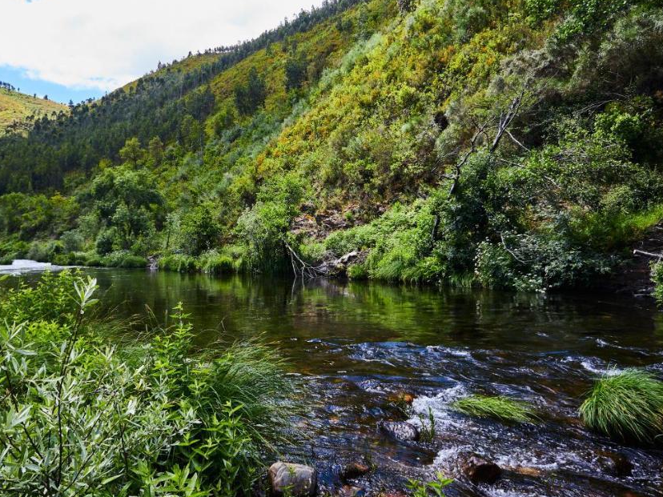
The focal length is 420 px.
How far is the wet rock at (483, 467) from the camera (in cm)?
397.5
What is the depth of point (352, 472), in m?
4.039
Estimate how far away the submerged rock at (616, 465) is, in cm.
411.7
